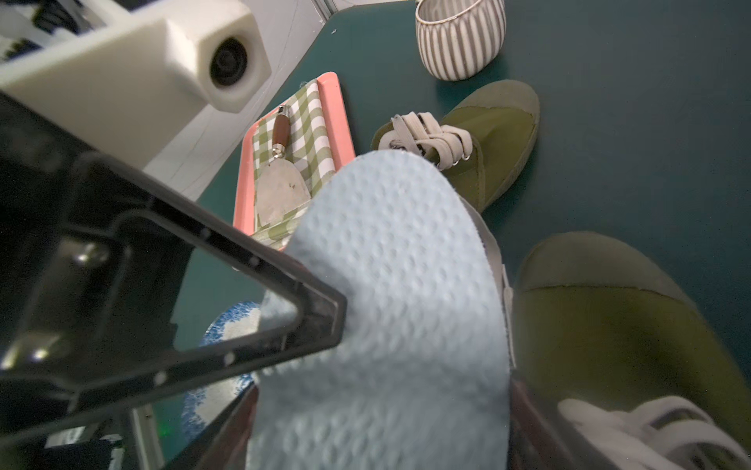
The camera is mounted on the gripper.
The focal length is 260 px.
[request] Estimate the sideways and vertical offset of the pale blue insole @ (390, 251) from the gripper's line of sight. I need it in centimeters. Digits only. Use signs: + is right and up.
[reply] [-0.1, 4.4]
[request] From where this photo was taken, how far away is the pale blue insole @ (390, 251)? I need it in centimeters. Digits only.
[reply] 8.5
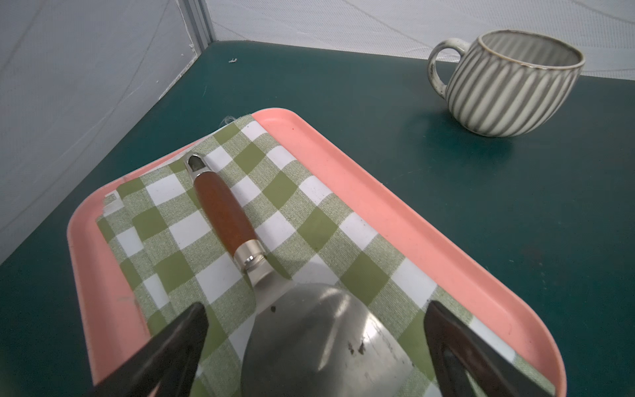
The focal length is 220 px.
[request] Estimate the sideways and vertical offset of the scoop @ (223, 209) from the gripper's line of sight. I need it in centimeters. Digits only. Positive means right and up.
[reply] [-6.7, 0.4]
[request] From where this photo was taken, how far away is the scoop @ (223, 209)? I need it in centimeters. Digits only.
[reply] 16.3
